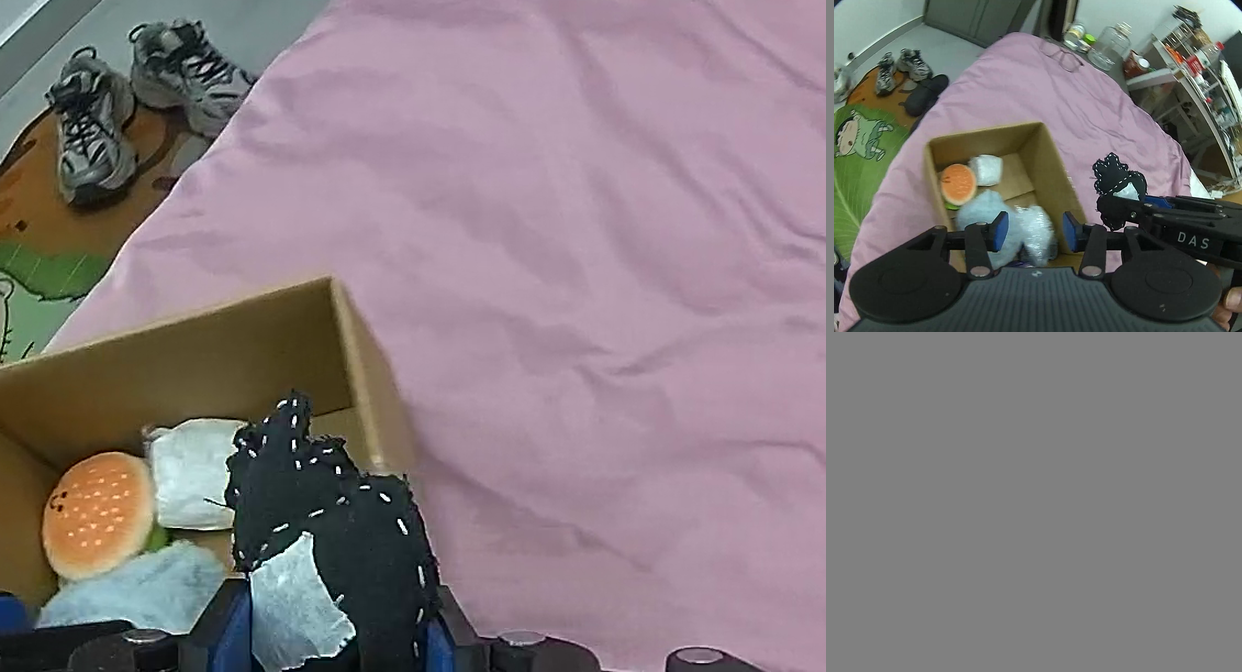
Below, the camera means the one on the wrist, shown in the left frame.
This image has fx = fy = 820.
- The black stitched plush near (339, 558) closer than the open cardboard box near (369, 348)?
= Yep
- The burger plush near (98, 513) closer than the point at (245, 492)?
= Nope
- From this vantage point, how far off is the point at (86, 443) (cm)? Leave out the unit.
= 31.9
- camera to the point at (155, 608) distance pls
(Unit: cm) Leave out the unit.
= 25.2
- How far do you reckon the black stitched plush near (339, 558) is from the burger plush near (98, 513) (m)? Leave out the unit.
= 0.213
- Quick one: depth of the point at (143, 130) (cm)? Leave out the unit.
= 113.5
